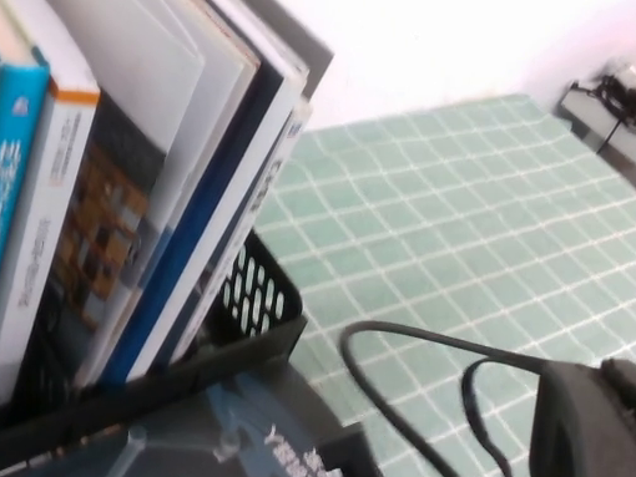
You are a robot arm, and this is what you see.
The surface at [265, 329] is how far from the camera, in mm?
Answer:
528 mm
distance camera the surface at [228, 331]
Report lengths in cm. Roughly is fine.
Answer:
54 cm
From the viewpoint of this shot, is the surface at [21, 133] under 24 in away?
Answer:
yep
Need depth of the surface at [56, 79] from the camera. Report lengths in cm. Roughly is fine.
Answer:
29 cm
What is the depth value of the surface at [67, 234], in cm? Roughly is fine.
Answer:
38 cm
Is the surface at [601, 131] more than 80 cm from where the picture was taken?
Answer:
yep
